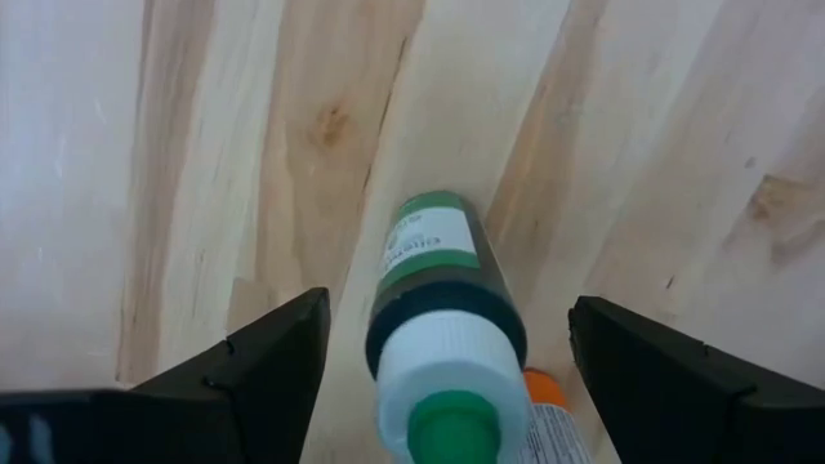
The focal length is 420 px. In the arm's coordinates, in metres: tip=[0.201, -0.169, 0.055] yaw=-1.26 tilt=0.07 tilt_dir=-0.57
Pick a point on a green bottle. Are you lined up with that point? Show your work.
Green bottle: pixel (438, 303)
Going straight down, the gripper lands at: (454, 309)
Gap right in the image ~ -0.007 m
Gap up in the image ~ 0.015 m
Image right, in the arm's axes = (cos(yaw), sin(yaw)) = (cos(-1.26), sin(-1.26)) = (0.306, -0.952)
Image up, in the arm's axes = (-sin(yaw), cos(yaw)) = (0.952, 0.306)
Move = gap right * image right + gap up * image up = -0.007 * (0.306, -0.952) + 0.015 * (0.952, 0.306) = (0.012, 0.011) m
New position = tip + move = (0.201, -0.169) + (0.012, 0.011) = (0.213, -0.158) m
Distance to move = sqrt(0.012**2 + 0.011**2) = 0.016 m
Lined up (within 0.02 m)? 0.016 < 0.02, so yes
